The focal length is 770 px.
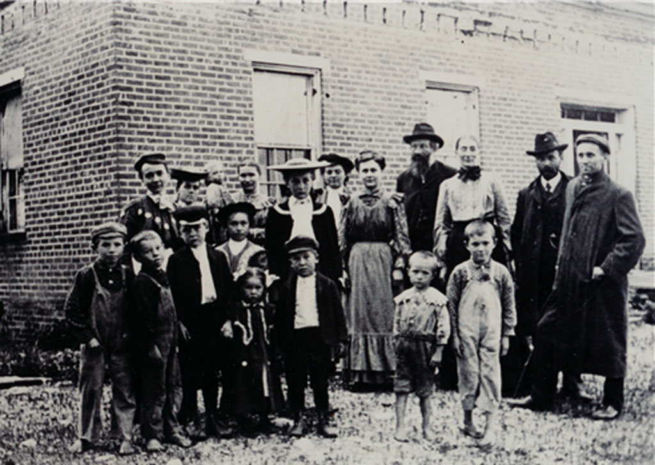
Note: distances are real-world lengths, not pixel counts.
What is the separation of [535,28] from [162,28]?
221 inches

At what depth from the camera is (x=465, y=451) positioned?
14.6 ft

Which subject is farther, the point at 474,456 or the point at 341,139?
the point at 341,139

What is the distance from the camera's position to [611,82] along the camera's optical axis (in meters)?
11.6

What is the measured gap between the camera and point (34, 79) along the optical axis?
894 centimetres

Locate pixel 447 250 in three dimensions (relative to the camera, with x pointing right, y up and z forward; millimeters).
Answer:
(970, -142, 6195)

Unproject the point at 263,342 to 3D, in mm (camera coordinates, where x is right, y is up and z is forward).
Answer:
(-420, -728, 5055)

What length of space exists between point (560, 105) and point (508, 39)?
1.41 meters

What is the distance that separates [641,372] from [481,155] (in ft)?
13.8

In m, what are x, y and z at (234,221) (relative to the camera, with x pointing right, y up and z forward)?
(-0.65, 0.08, 5.37)

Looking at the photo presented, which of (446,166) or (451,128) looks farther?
(451,128)

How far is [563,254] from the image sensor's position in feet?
18.1

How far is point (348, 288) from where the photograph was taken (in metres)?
6.56

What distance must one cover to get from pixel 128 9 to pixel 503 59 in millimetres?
5271

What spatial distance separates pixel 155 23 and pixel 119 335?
14.0 feet

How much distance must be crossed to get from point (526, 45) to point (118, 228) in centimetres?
789

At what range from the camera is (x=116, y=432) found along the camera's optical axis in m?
4.55

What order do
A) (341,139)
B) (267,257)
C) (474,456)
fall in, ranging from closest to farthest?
1. (474,456)
2. (267,257)
3. (341,139)

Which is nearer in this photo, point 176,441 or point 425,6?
point 176,441

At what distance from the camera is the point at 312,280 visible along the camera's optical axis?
5.01m

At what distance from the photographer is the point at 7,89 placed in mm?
9508

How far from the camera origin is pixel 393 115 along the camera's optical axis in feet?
31.2

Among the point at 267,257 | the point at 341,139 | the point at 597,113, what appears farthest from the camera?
the point at 597,113
